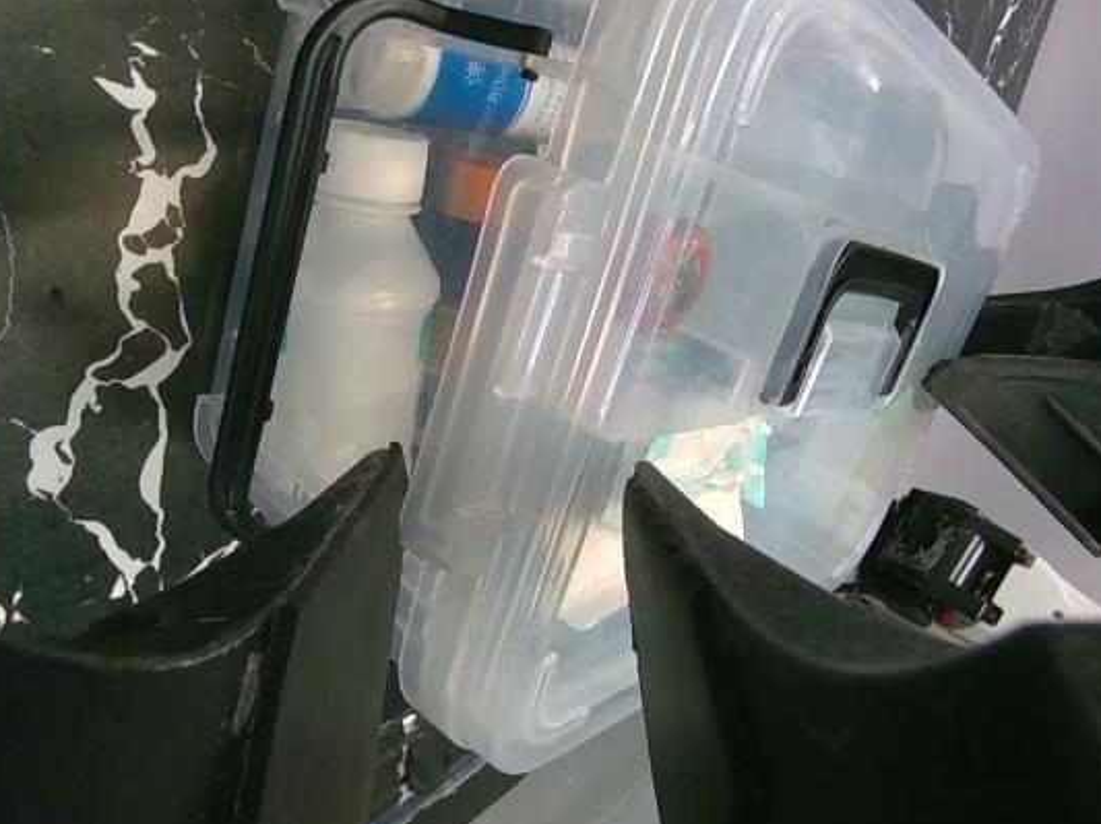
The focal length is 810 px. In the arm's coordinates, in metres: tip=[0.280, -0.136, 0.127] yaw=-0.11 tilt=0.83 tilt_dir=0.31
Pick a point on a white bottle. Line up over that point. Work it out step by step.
White bottle: pixel (366, 281)
Spot straight below the gripper: (510, 467)
Offset right in the picture ≈ 0.018 m (as if seen from straight overhead; perspective puts the point's pixel left of the landing spot)
Offset up in the picture ≈ 0.007 m
Picture right, in the arm's axes = (cos(yaw), sin(yaw)) = (cos(-0.11), sin(-0.11)) = (0.994, -0.110)
Picture up, in the arm's axes = (-sin(yaw), cos(yaw)) = (0.110, 0.994)
Move = offset right × picture right + offset up × picture up = 0.018 × (0.994, -0.110) + 0.007 × (0.110, 0.994) = (0.019, 0.005) m
New position = tip + move = (0.280, -0.136) + (0.019, 0.005) = (0.299, -0.131) m
Distance to move = √(0.019² + 0.005²) = 0.01965 m
Already lined up (within 0.02 m)? 0.01965 < 0.02, so yes
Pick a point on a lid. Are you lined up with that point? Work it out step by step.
Lid: pixel (376, 162)
Spot straight below the gripper: (510, 467)
Offset right in the picture ≈ 0.029 m (as if seen from straight overhead; perspective puts the point's pixel left of the landing spot)
Offset up in the picture ≈ 0.033 m
Picture right, in the arm's axes = (cos(yaw), sin(yaw)) = (cos(-0.11), sin(-0.11)) = (0.994, -0.110)
Picture up, in the arm's axes = (-sin(yaw), cos(yaw)) = (0.110, 0.994)
Move = offset right × picture right + offset up × picture up = 0.029 × (0.994, -0.110) + 0.033 × (0.110, 0.994) = (0.032, 0.030) m
New position = tip + move = (0.280, -0.136) + (0.032, 0.030) = (0.312, -0.106) m
Distance to move = √(0.032² + 0.030²) = 0.044 m
Lined up (within 0.02 m)? 0.044 ≥ 0.02, so no
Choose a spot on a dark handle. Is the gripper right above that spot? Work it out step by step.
Dark handle: pixel (317, 71)
Spot straight below the gripper: (510, 467)
Offset right in the picture ≈ -0.007 m
Offset up in the picture ≈ 0.066 m
Picture right, in the arm's axes = (cos(yaw), sin(yaw)) = (cos(-0.11), sin(-0.11)) = (0.994, -0.110)
Picture up, in the arm's axes = (-sin(yaw), cos(yaw)) = (0.110, 0.994)
Move = offset right × picture right + offset up × picture up = -0.007 × (0.994, -0.110) + 0.066 × (0.110, 0.994) = (0.000, 0.066) m
New position = tip + move = (0.280, -0.136) + (0.000, 0.066) = (0.280, -0.070) m
Distance to move = √(0.000² + 0.066²) = 0.066 m
Lined up (within 0.02 m)? 0.066 ≥ 0.02, so no
